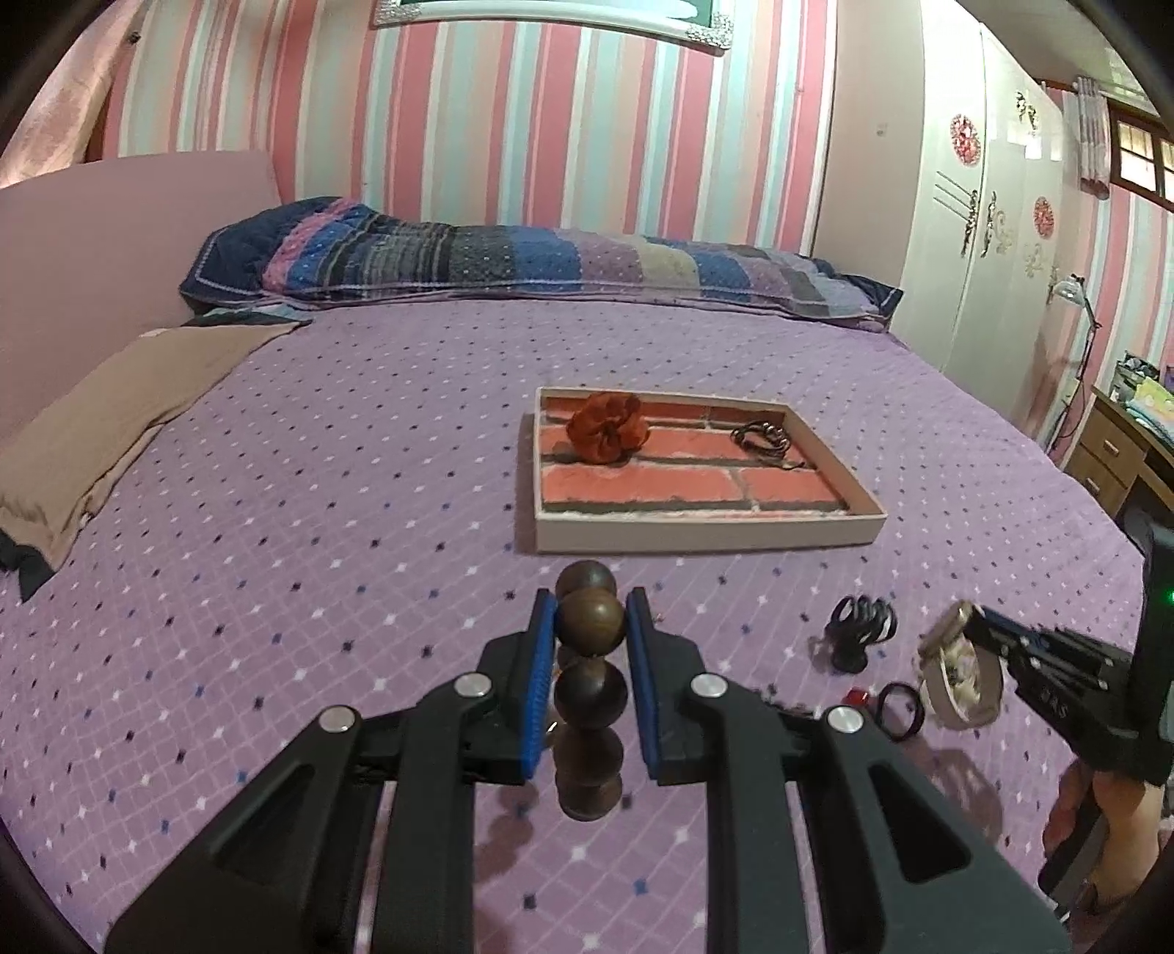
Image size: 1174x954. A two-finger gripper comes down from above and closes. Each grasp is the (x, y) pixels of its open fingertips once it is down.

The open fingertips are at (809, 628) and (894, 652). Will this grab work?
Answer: Yes

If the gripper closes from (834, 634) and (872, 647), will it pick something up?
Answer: No

